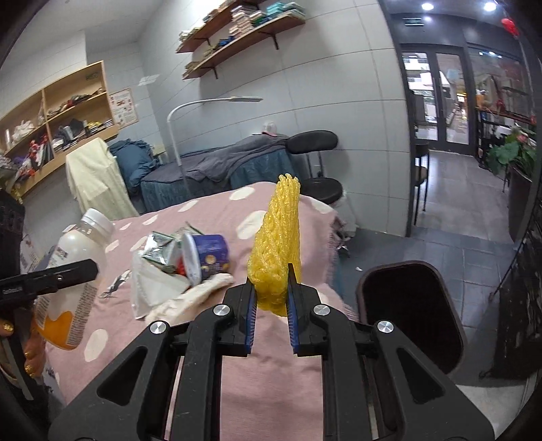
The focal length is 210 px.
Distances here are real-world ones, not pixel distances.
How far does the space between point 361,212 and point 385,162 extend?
409 mm

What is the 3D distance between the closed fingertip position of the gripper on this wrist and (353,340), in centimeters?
7.4

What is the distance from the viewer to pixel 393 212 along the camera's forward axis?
1.181 m

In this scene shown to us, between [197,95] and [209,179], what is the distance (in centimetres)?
135.8

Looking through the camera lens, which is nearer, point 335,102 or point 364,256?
point 335,102

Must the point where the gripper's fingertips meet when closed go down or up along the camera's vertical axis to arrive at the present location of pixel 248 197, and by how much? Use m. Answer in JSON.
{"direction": "up", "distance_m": 0.090}

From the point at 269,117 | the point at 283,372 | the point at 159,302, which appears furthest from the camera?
the point at 269,117

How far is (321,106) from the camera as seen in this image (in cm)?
111.7

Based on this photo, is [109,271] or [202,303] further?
[109,271]

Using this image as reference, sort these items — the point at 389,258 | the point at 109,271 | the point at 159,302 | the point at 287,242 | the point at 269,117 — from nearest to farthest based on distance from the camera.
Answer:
the point at 287,242
the point at 159,302
the point at 109,271
the point at 389,258
the point at 269,117

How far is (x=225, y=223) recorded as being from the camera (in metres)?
0.424

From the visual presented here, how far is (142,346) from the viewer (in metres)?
0.051

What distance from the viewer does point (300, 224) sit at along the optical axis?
1.179 feet

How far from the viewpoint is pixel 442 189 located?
5.938 ft

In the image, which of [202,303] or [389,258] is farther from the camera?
[389,258]

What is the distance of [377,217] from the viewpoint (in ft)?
4.191

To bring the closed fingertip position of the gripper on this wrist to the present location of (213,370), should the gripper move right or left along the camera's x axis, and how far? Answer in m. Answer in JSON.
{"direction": "left", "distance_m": 0.019}

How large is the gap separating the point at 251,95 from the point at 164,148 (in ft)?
6.062

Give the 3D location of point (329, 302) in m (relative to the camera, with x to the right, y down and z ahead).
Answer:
(0.063, 0.092, 0.213)

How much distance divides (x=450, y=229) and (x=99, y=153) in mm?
3007

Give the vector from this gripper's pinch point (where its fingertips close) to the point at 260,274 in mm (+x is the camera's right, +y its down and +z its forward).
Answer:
(-6, -12, -35)

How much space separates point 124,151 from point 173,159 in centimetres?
77.1

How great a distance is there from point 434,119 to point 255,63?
11.497ft

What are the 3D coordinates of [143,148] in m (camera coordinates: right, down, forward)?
(-1.727, -0.961, 2.305)

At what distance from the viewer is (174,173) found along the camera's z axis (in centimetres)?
148.0

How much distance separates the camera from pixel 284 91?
120.5cm

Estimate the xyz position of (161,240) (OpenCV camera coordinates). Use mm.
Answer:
(-166, 31, 282)
